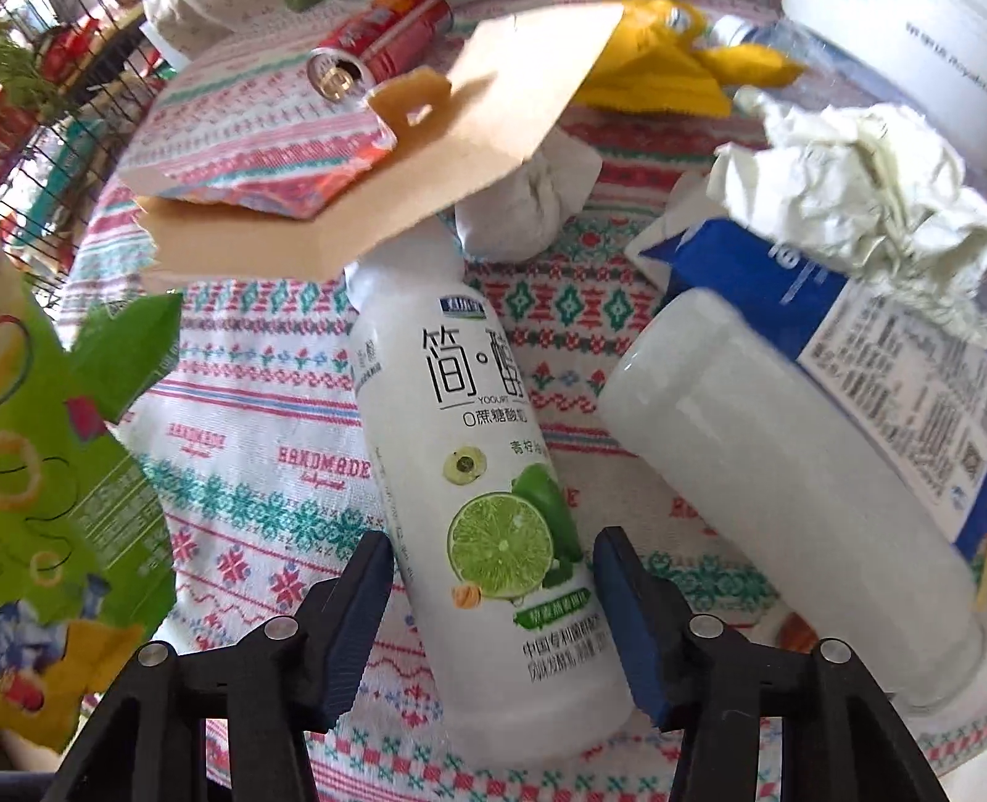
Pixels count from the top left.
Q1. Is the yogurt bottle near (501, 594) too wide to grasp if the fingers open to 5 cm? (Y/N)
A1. N

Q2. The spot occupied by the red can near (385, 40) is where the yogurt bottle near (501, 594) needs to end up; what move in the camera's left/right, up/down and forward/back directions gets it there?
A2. left 5.7 cm, up 22.4 cm, forward 9.3 cm

